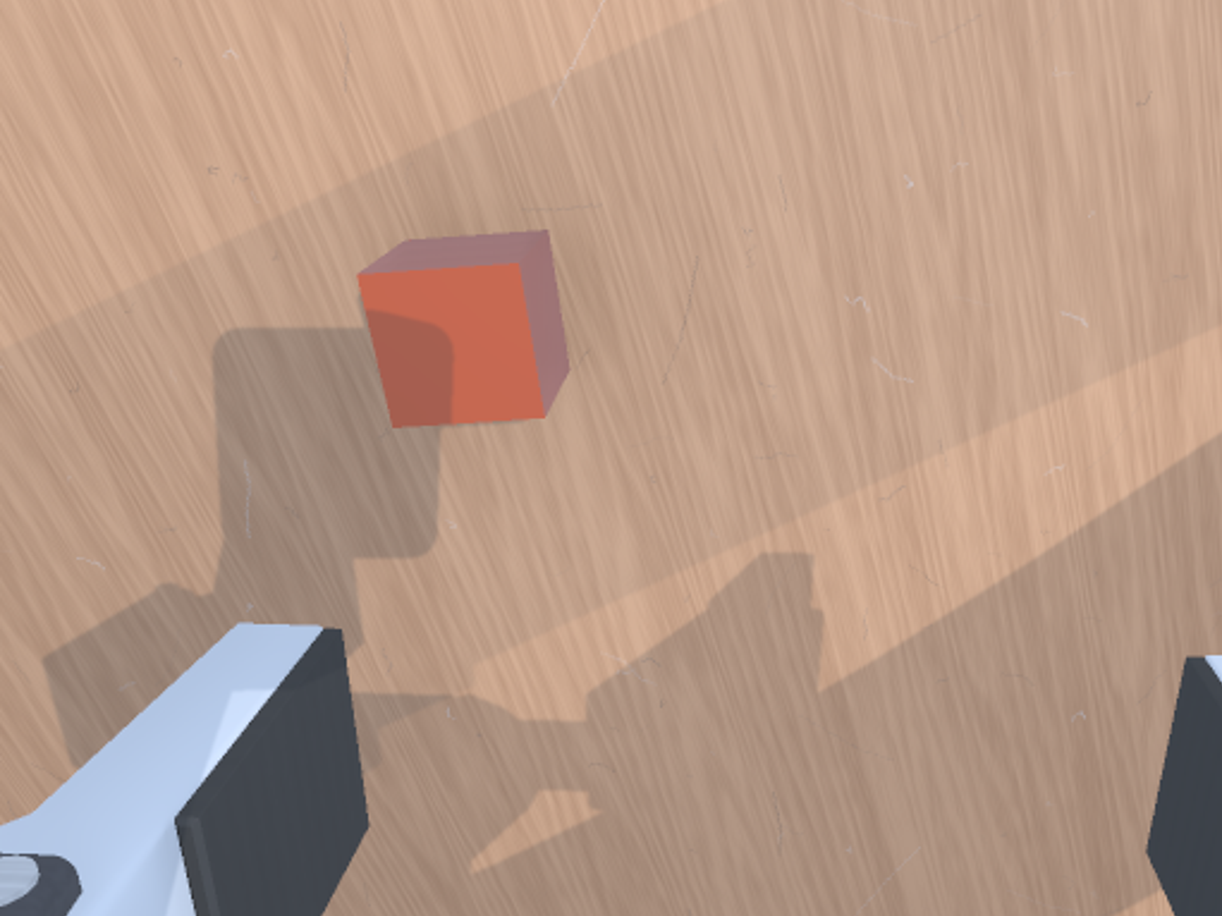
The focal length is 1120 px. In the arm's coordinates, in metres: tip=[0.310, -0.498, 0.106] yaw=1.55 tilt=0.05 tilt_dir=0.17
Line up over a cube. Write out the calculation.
Cube: at (467, 328)
Going straight down, the gripper lands at: (766, 371)
Error right in the image ≈ -0.050 m
Error up in the image ≈ 0.015 m
Image right, in the arm's axes = (cos(yaw), sin(yaw)) = (cos(1.55), sin(1.55)) = (0.021, 1.000)
Image up, in the arm's axes = (-sin(yaw), cos(yaw)) = (-1.000, 0.021)
Move = error right · image right + error up · image up = -0.050 · (0.021, 1.000) + 0.015 · (-1.000, 0.021) = (-0.016, -0.050) m
Target = tip + move = (0.310, -0.498) + (-0.016, -0.050) = (0.294, -0.548) m
Distance to move = √((-0.016)² + (-0.050)²) = 0.052 m
Lined up before moving (within 0.02 m)? 0.052 ≥ 0.02, so no
